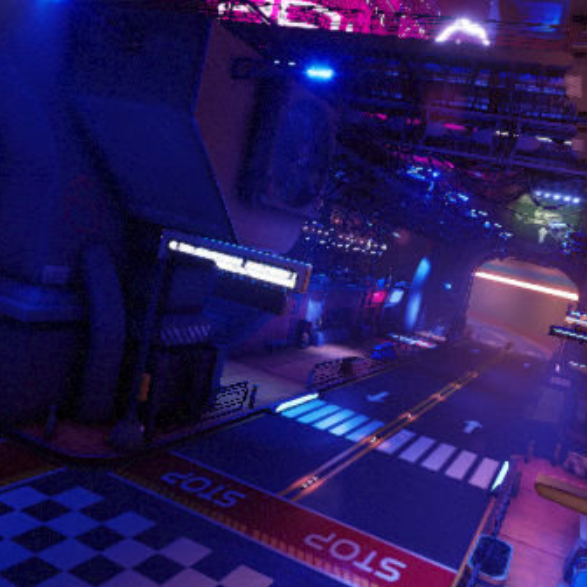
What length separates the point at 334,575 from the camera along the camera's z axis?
14.3 m

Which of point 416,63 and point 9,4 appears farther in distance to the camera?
point 416,63

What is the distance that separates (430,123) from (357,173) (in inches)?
194

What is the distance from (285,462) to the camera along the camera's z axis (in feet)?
68.2

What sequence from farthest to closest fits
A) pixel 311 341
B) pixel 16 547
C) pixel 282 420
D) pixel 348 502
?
pixel 311 341, pixel 282 420, pixel 348 502, pixel 16 547

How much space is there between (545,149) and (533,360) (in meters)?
39.6

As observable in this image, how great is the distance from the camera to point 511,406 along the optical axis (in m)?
36.2

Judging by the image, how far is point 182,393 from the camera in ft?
74.2

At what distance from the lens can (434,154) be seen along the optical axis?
30.5 metres

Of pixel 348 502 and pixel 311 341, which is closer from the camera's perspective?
pixel 348 502

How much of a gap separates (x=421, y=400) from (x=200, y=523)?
20.1 m

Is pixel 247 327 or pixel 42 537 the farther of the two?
pixel 247 327

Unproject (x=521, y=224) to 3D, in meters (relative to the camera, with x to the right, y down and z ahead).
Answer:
(25.75, -7.74, 59.40)

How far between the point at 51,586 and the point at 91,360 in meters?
8.94

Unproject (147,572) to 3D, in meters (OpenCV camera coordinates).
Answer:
(-3.19, 6.36, 13.47)

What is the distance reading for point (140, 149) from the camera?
61.6 ft

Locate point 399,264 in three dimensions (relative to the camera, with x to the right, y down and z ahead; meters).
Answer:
(12.93, -3.42, 65.45)

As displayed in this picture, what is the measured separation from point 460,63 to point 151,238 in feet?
59.9

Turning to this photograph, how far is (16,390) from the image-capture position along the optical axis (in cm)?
1949

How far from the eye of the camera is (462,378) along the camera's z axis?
42319mm

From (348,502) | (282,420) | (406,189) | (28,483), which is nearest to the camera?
(28,483)

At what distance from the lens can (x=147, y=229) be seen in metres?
21.8

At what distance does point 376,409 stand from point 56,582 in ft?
63.2
